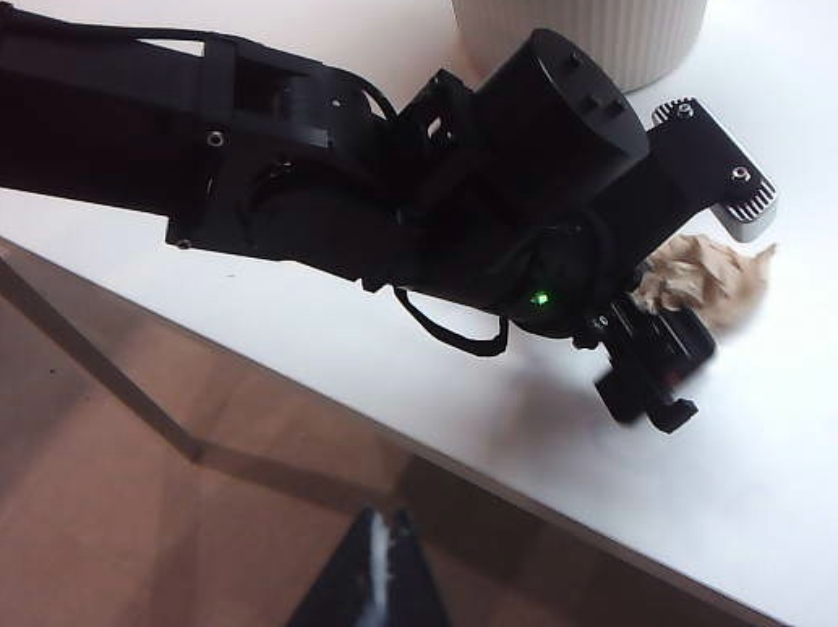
Is the wad seen at x=709, y=279 right of the gripper or left of it? Right
Is the wad seen at x=709, y=279 beyond where the jaws end up after a 60 centimetres advance along their pointing direction? (Y/N) N
